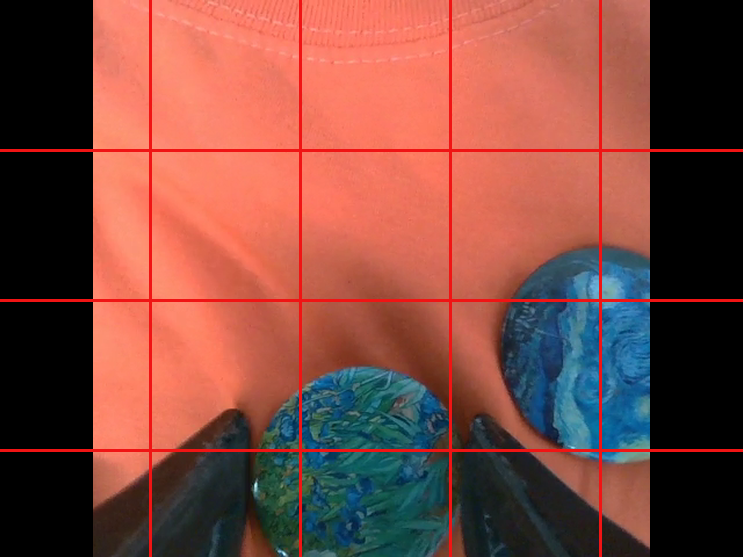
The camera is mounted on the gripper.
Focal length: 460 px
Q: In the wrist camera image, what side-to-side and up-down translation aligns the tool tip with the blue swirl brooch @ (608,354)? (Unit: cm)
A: 5.1 cm right, then 1.7 cm up.
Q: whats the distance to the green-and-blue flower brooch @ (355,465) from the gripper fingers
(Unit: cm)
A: Around 0.9 cm.
